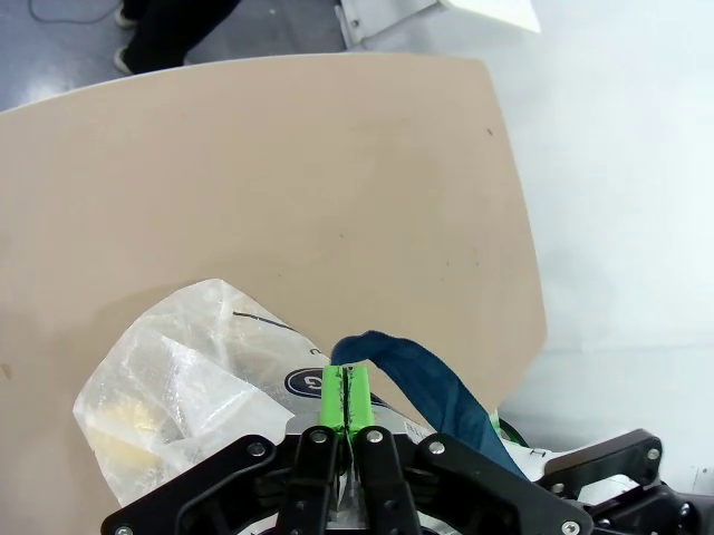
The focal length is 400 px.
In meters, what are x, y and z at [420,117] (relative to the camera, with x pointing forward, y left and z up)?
(0.541, -0.090, 0.221)

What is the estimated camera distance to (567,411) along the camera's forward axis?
4.945ft

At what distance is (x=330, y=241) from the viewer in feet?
1.405

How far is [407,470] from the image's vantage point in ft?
0.314

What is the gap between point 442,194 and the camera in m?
0.565

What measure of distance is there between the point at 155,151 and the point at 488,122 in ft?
1.886

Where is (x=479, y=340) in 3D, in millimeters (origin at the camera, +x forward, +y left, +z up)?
(615, -194, -107)

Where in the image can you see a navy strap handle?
(430, 385)

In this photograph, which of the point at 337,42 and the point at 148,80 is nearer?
the point at 148,80

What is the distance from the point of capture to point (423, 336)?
0.523 metres

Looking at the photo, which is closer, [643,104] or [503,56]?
[643,104]

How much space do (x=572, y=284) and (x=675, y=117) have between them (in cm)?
68.3

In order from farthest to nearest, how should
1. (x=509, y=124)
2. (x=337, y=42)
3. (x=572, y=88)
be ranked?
(x=337, y=42) > (x=509, y=124) > (x=572, y=88)

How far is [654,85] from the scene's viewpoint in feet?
2.755

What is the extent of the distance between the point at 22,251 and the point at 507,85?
132.2 centimetres

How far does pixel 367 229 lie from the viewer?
46.5 centimetres

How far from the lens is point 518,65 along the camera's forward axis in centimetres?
109.7

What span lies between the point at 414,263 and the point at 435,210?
90 mm
